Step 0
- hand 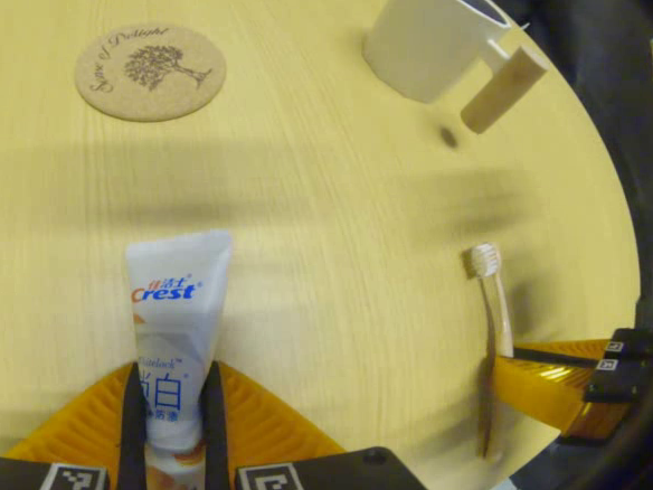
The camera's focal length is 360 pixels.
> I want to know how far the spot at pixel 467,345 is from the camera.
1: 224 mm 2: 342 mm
1
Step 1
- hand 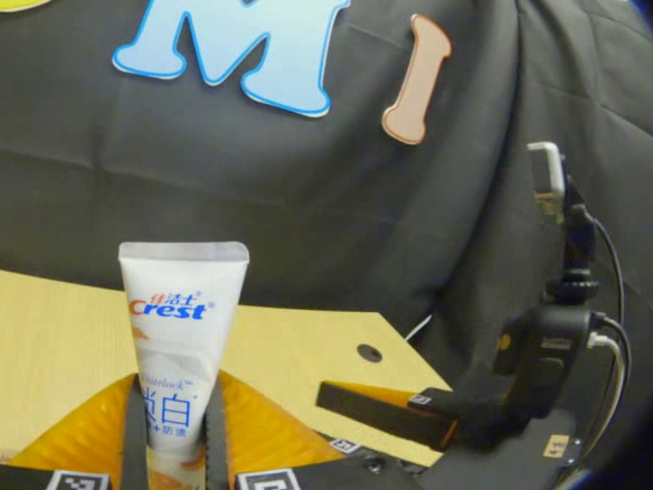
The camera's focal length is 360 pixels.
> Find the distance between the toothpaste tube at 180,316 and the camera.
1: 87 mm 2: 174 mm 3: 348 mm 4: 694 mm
1
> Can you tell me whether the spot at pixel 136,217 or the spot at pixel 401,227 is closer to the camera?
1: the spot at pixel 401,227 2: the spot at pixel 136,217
2
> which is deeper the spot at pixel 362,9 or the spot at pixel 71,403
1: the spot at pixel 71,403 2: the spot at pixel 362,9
2
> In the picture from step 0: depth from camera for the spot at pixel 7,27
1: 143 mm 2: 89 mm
1
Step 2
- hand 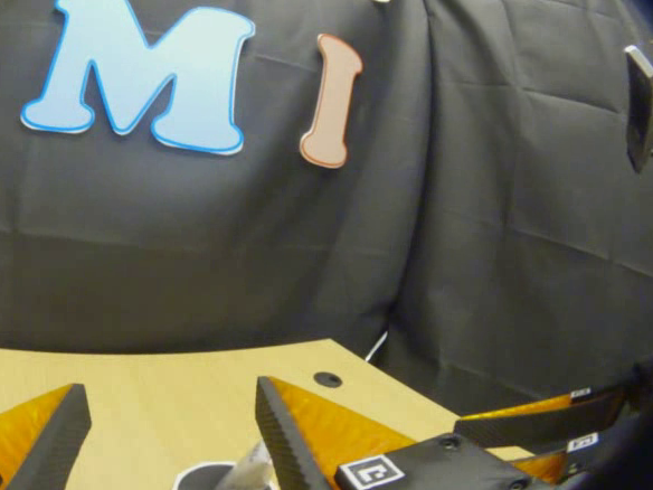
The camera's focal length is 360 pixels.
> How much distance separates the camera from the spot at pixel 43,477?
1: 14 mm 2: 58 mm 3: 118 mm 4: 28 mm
2
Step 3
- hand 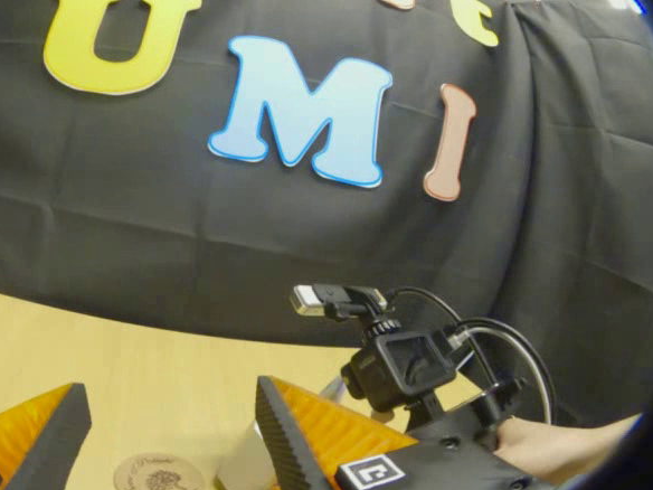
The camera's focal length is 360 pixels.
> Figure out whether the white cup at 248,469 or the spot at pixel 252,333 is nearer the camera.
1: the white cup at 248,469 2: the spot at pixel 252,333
1
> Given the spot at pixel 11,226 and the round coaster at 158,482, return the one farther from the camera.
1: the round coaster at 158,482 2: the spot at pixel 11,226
2
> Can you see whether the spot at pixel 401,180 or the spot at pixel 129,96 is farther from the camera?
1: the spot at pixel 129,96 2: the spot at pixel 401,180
2
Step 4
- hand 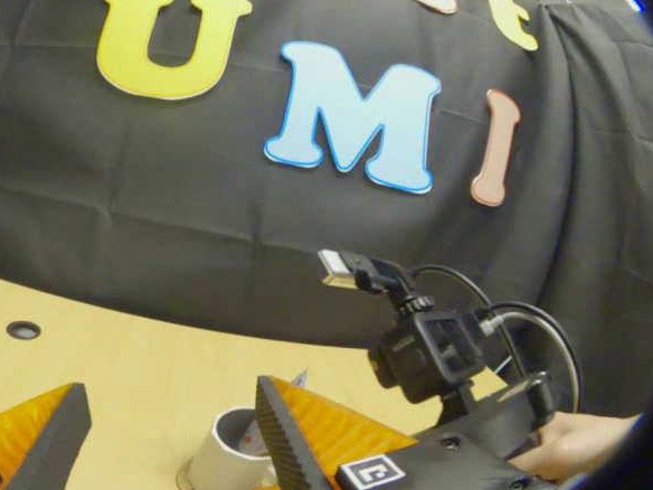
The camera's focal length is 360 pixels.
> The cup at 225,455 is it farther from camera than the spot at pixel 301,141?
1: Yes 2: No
2
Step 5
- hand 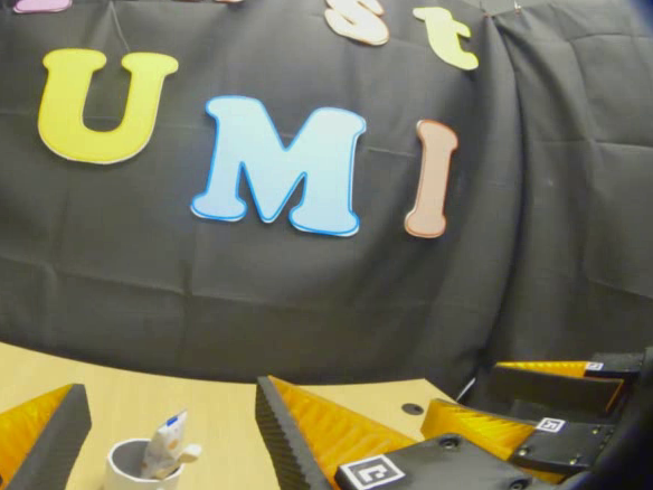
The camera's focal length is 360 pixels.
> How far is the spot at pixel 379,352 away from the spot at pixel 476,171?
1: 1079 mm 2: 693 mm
2
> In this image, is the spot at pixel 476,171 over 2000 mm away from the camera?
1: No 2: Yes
1
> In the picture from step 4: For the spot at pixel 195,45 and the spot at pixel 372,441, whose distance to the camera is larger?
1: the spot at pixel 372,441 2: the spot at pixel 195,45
2
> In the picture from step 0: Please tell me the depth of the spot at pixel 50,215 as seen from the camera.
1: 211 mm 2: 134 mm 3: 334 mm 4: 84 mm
2
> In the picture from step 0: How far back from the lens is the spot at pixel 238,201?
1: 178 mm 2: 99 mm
1
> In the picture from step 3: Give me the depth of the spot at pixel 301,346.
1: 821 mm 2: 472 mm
1
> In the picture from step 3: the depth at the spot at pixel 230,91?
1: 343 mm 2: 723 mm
2
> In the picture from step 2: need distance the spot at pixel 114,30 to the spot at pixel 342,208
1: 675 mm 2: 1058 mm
1
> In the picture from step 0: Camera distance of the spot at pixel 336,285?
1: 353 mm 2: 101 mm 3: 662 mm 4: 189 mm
4
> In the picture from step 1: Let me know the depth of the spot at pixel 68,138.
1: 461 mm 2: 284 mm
1
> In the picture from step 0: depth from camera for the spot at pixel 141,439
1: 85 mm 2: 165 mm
1
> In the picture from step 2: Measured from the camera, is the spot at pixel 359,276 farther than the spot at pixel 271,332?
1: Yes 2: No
1
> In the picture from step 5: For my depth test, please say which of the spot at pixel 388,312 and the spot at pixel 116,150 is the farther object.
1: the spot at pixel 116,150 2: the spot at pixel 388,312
2
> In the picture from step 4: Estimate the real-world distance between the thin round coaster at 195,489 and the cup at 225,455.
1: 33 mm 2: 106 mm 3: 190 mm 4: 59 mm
2
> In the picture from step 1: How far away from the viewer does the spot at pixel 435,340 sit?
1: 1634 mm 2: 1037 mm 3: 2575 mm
2
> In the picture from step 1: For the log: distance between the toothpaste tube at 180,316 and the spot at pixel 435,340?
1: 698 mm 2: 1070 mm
2
